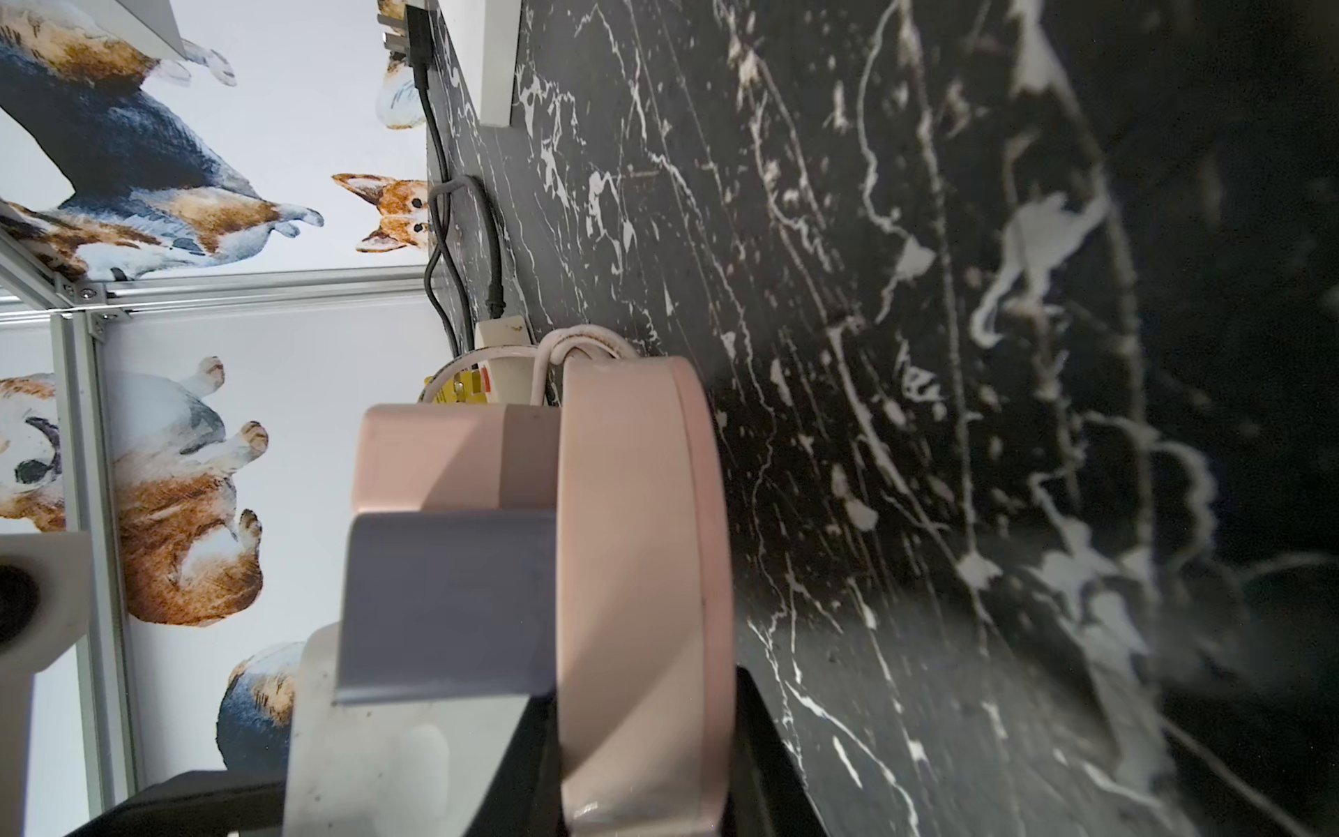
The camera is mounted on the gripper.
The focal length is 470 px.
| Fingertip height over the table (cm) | 4.8 |
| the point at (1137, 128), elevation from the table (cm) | 0.0 |
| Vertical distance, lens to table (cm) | 8.3 |
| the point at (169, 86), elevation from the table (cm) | 21.5 |
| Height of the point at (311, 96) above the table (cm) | 10.4 |
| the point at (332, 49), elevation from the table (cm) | 7.8 |
